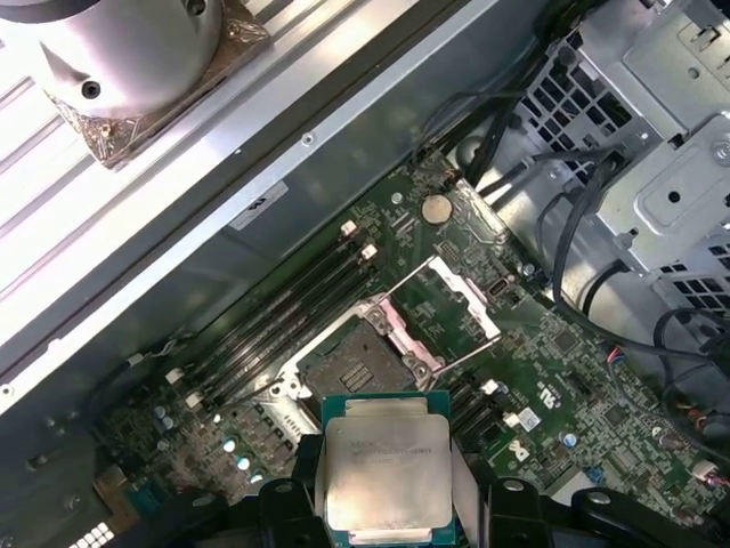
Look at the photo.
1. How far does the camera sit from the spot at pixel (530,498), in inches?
Around 4.0 inches.
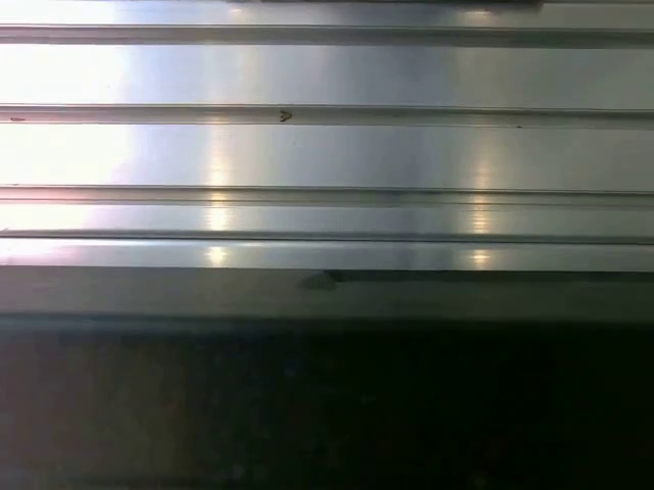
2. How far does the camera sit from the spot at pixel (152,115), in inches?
Around 7.9 inches.
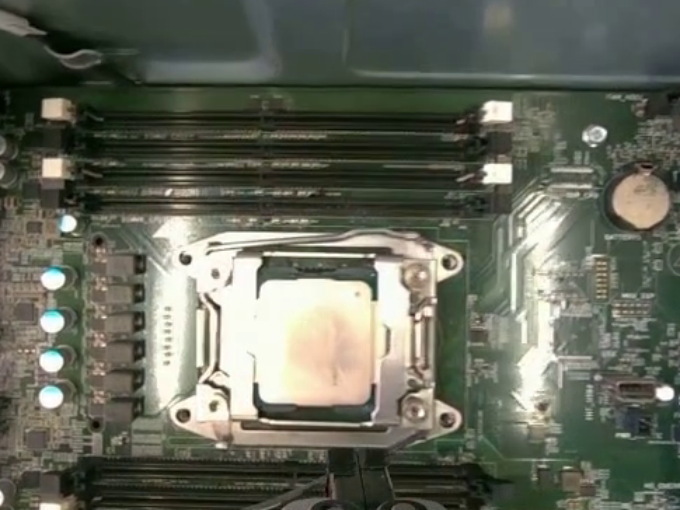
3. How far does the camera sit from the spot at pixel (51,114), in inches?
Around 7.1 inches.
